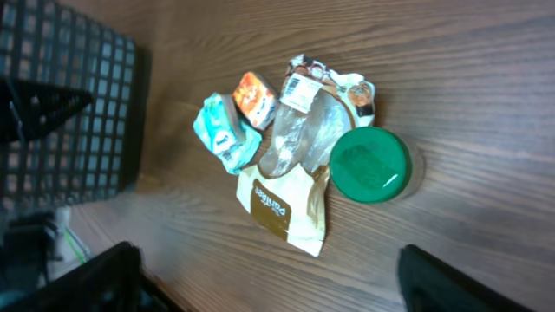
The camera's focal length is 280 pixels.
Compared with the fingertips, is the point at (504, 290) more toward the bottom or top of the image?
The point at (504, 290) is closer to the bottom edge than the fingertips.

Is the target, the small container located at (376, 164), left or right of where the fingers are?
Right, judging by the image.

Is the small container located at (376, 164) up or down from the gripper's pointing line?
It's down.

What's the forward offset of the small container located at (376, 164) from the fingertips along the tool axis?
It's 135 mm.

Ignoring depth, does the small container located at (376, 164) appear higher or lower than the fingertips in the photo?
The small container located at (376, 164) is higher in the photo.

